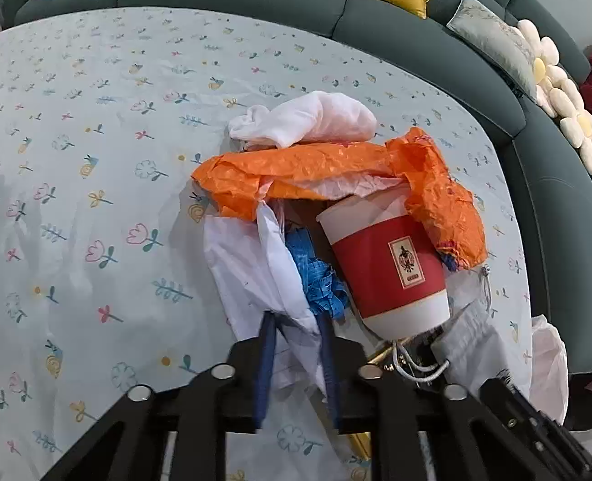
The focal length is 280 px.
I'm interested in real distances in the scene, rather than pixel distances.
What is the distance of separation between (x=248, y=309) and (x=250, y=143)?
98 mm

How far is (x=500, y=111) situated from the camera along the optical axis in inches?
25.47

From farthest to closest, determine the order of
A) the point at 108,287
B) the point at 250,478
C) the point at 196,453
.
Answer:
the point at 108,287 > the point at 250,478 > the point at 196,453

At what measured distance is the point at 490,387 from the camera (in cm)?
12.9

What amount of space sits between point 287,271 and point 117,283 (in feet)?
0.330

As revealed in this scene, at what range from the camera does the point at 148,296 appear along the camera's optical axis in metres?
0.139

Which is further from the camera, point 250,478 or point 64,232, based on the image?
point 64,232

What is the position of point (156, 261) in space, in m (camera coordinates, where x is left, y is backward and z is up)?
(0.081, -0.149, -0.012)

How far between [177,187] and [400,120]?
0.765 ft

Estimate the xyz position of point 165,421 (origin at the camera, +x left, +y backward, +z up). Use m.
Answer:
(0.038, -0.062, -0.052)

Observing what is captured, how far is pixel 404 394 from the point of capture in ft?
0.216

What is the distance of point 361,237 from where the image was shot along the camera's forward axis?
0.154 meters

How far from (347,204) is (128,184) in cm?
14.4

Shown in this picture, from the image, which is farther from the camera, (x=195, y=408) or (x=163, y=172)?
(x=163, y=172)

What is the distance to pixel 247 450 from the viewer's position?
11.8 centimetres

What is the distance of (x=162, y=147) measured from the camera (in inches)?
7.17

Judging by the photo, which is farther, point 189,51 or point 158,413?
point 189,51

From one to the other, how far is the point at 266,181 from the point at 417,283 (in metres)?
0.098

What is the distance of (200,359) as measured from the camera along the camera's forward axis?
0.134 m

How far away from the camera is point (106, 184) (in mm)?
159

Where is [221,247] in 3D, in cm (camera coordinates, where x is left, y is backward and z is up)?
(4.1, -15.1, -0.4)

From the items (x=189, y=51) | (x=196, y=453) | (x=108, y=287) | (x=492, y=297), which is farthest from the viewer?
(x=189, y=51)

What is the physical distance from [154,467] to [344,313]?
13.6 centimetres
